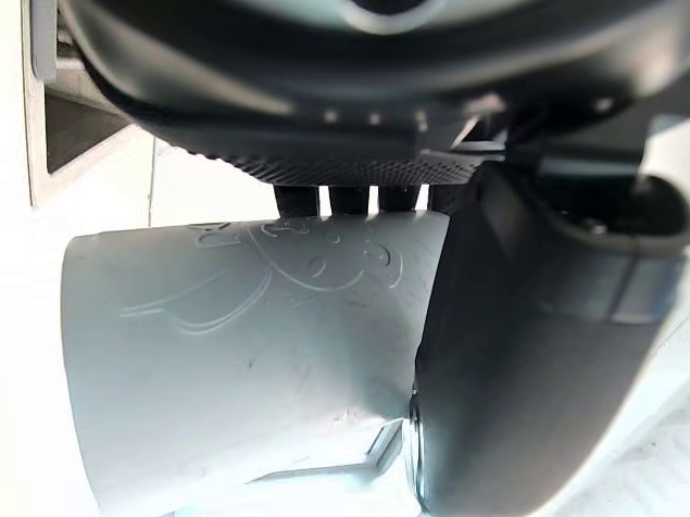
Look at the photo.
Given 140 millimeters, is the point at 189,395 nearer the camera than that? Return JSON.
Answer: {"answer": true}
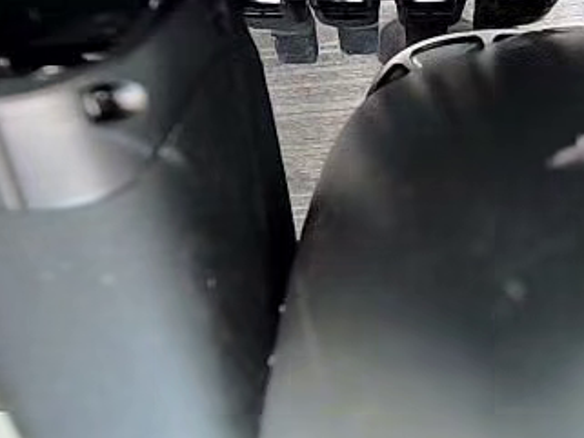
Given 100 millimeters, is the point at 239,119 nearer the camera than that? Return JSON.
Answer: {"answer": true}
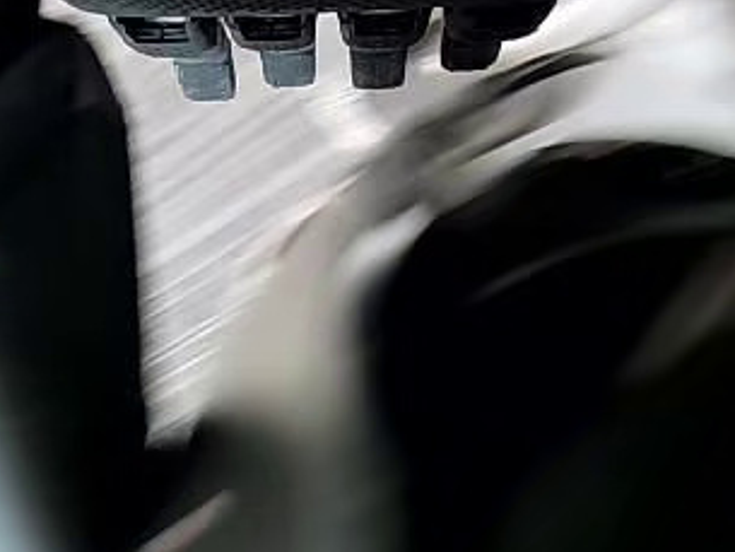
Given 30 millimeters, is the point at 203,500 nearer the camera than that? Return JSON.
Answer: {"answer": false}
